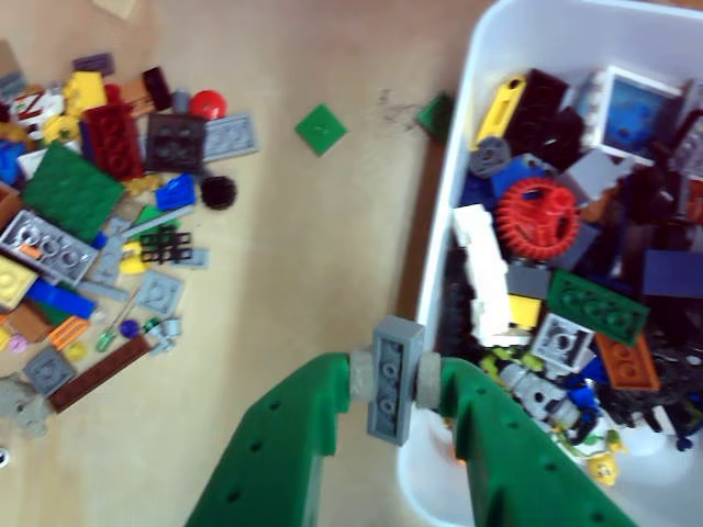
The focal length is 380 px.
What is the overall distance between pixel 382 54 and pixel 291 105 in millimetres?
64

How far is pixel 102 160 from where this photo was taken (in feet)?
0.757

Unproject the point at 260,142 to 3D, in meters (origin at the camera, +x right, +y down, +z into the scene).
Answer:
(-0.056, -0.079, 0.240)

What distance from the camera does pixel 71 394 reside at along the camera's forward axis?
0.240 m

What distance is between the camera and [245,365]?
0.776 ft

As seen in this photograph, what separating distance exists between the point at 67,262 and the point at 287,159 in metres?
0.142

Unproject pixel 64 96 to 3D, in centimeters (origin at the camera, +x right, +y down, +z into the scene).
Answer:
(-18.1, -11.0, 24.1)

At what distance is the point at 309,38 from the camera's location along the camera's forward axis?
0.237 meters

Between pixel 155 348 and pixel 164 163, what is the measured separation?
0.115 meters

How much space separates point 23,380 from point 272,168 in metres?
0.206

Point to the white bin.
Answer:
(494, 45)

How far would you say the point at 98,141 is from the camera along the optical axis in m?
0.230

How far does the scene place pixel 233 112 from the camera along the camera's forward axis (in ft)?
0.793

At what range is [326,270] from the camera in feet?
0.782

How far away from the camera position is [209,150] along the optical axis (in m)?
0.239
